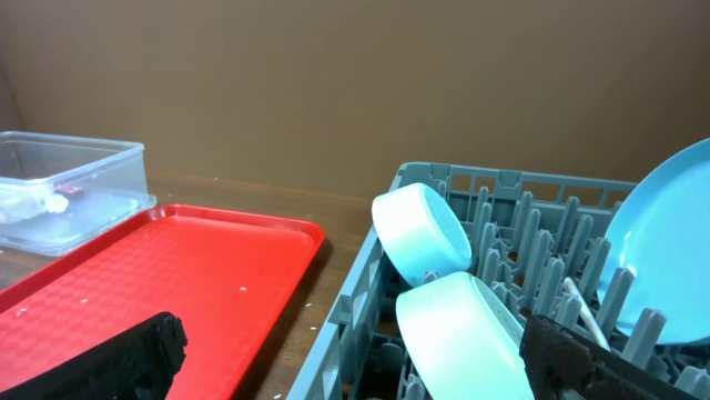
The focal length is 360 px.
Laterally, the grey plastic grid rack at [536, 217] lies away from the gripper tips by 20.7 centimeters to the right.
Measured along the approach axis, the fingertips are short of the grey plastic grid rack by 29.0 centimeters.
